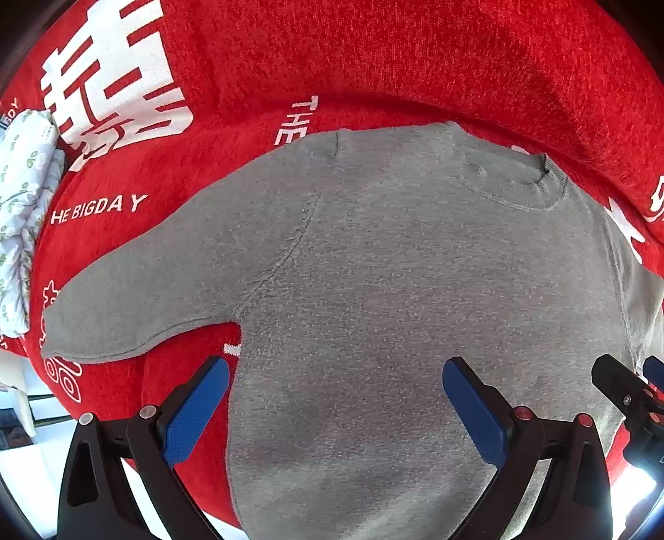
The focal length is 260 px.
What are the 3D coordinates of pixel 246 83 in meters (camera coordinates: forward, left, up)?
(0.211, 0.098, 0.222)

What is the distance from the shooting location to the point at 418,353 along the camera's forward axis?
0.508ft

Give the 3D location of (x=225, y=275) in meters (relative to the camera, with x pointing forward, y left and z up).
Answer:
(0.191, 0.087, 0.006)

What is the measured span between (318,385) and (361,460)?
6.3 centimetres

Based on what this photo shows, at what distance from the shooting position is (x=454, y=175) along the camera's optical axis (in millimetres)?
189

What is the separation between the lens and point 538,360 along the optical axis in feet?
0.463

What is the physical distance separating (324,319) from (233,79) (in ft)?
0.912

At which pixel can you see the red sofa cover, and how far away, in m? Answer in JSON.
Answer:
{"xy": [373, 62], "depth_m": 0.164}

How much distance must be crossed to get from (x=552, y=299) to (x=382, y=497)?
0.198m

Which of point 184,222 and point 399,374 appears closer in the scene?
point 399,374

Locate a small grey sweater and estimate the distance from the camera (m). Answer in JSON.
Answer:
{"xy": [394, 283], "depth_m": 0.163}

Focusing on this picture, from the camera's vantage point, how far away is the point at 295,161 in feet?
0.668

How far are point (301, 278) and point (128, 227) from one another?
243 mm

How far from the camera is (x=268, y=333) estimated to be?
0.164 metres

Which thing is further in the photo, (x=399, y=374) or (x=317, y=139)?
(x=317, y=139)

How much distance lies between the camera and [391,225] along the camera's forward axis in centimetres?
17.5

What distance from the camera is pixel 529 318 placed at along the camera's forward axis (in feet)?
0.487

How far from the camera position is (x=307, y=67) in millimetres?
183

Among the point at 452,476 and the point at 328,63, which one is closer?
the point at 452,476

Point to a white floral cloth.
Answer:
(25,199)
